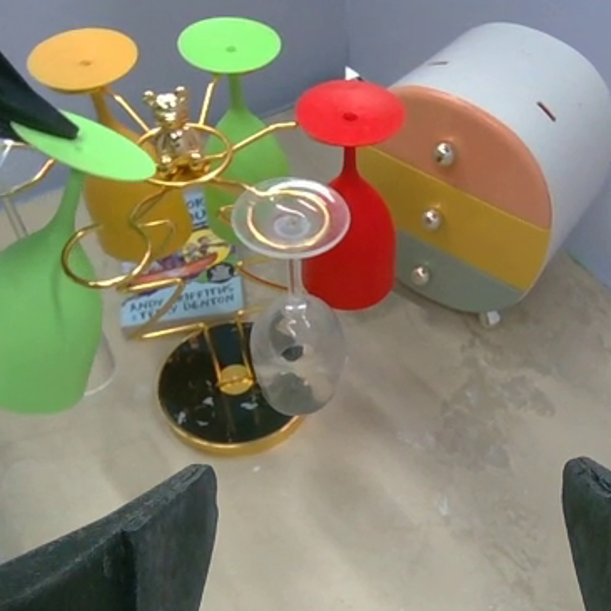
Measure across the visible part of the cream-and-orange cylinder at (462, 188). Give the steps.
Actual span ≈ 28.1 cm
Edge pixels: (402, 279), (560, 41)
Apparent span = √((560 - 402)² + (279 - 41)²) = 286 px
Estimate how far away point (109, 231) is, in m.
0.552
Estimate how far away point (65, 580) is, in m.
0.085
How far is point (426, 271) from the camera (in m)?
0.710
